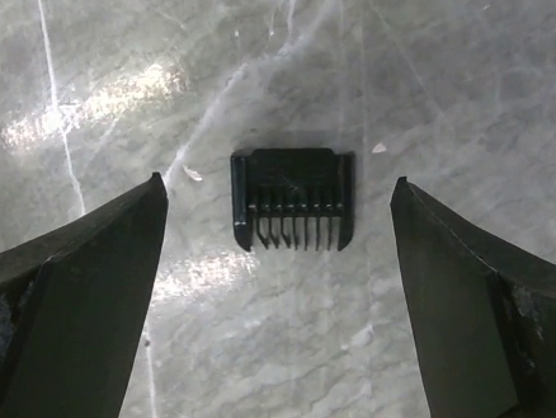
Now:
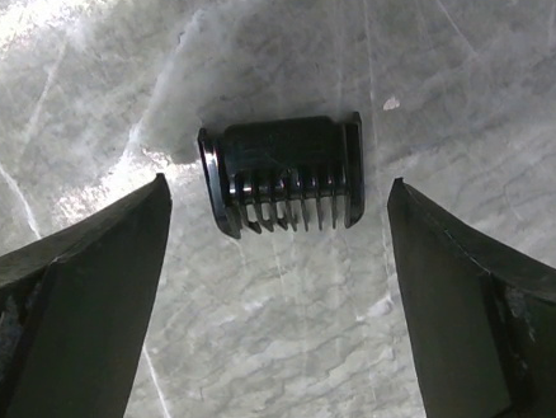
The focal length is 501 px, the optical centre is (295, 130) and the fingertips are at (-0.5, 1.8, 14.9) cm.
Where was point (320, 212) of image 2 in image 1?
[318, 233]
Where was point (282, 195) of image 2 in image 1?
[290, 212]
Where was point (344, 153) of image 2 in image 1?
[341, 180]
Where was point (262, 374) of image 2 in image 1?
[251, 400]
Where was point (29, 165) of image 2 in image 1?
[93, 171]
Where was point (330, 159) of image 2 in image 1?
[331, 183]
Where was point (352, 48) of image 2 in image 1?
[351, 102]
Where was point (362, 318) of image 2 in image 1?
[346, 347]
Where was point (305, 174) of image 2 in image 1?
[310, 194]
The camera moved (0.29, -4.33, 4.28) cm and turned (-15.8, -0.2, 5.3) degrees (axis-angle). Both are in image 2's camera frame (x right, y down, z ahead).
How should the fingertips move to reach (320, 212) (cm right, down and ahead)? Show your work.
Same point in image 1: (318, 233)
Lens distortion: small
Without the rotation = (318, 233) rotated by (15.8, 0.2, -5.3) degrees = (322, 91)
Shift in y = 91 - 212 = -121 px
Pixels from centre = 91 - 130 = -39 px
Depth = (focal length × move down - pixels from centre × move ahead) / shift = (501 × (-4.33) - (-39) × 4.28) / (-121) = (-2169.33 - (-166.92)) / (-121) = -2002.41 / (-121) = 16.5 cm
Right of the camera = (x - centre x) × depth / focal length = (320 - 295) × 16.5 / 501 = 0.8 cm
Down from the camera = (y - centre y) × depth / focal length = (212 - 130) × 16.5 / 501 = 2.7 cm
Offset = (right, down, depth) - fingertips = (0.8, 2.7, 16.5) - (-0.5, 1.8, 14.9) = (1.3, 0.9, 1.6) cm
Between the fingers? maybe
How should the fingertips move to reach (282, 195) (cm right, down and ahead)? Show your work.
Same point in image 1: (290, 212)
Lens distortion: small
Without the rotation = (290, 212) rotated by (15.8, 0.2, -5.3) degrees = (293, 73)
Shift in y = 73 - 195 = -122 px
Pixels from centre = 73 - 130 = -57 px
Depth = (focal length × move down - pixels from centre × move ahead) / shift = (501 × (-4.33) - (-57) × 4.28) / (-122) = (-2169.33 - (-243.96)) / (-122) = -1925.37 / (-122) = 15.8 cm
Right of the camera = (x - centre x) × depth / focal length = (282 - 295) × 15.8 / 501 = -0.4 cm
Down from the camera = (y - centre y) × depth / focal length = (195 - 130) × 15.8 / 501 = 2.0 cm
Offset = (right, down, depth) - fingertips = (-0.4, 2.0, 15.8) - (-0.5, 1.8, 14.9) = (0.1, 0.2, 0.9) cm
Between the fingers? yes
